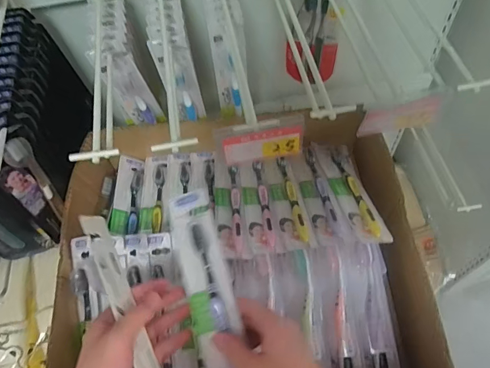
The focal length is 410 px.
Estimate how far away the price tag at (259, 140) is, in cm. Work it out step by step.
Edges: (218, 147), (303, 132)
True size ≈ 7.6 cm
Apparent size = √((303 − 218)² + (147 − 132)²) = 86 px
Depth = focal length × true size / apparent size = 410 × 7.6 / 86 = 36.2 cm
